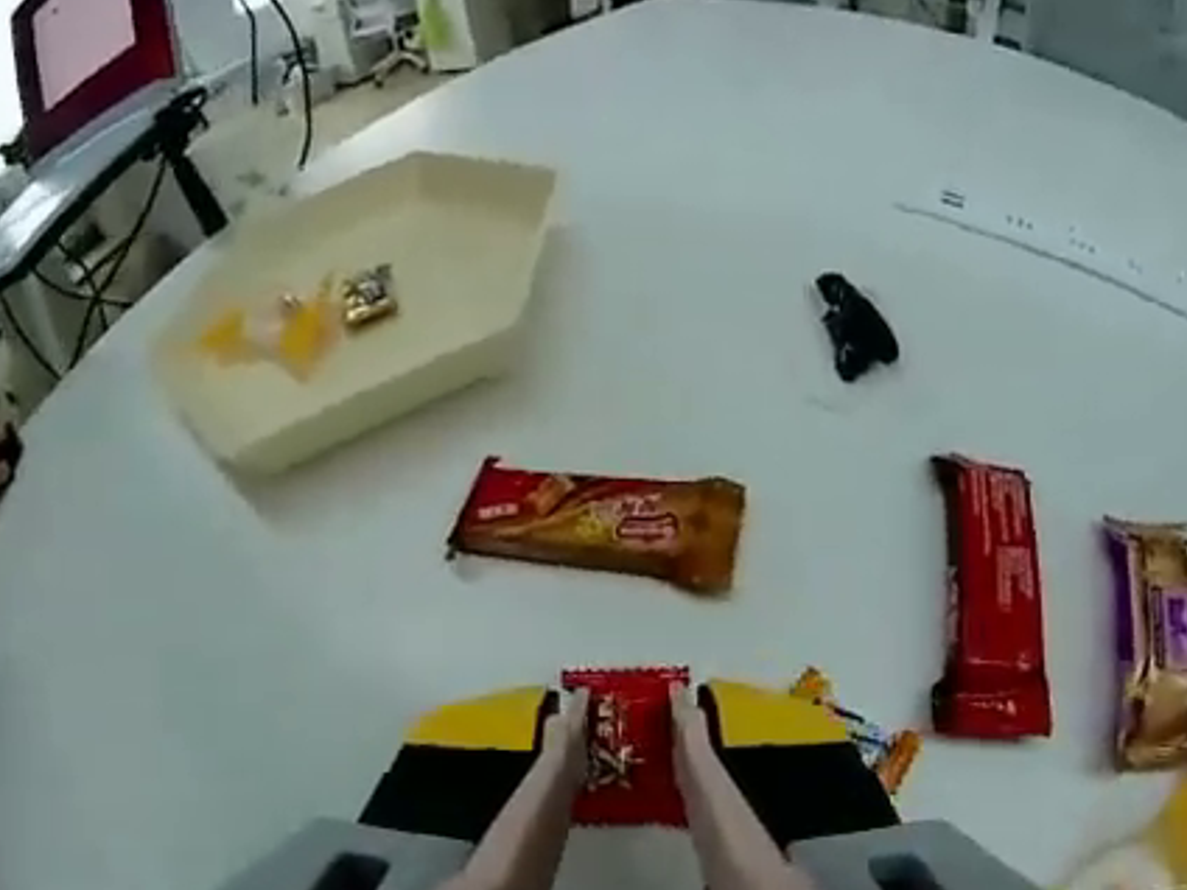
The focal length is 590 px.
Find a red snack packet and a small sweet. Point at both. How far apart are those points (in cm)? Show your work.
Red snack packet: pixel (992, 692), depth ≈ 12.2 cm
Small sweet: pixel (656, 530), depth ≈ 16.4 cm
Gap across the image ≈ 9.7 cm
Depth gap = 16.4 - 12.2 = 4.2 cm
Distance = √(gap across the image² + depth gap²) = √(9.7² + 4.2²) = 10.6 cm
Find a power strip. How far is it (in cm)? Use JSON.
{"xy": [1059, 244], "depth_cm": 26.1}
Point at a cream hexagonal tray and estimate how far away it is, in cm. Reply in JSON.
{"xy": [457, 225], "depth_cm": 29.8}
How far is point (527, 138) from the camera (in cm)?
38.5
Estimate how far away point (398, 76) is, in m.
3.506
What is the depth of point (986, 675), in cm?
12.4
